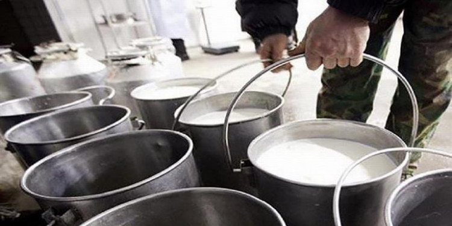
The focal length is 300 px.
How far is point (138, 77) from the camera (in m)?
1.237
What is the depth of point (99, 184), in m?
0.611
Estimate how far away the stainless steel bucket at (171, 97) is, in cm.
88.0
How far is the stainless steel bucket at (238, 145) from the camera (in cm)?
68.1
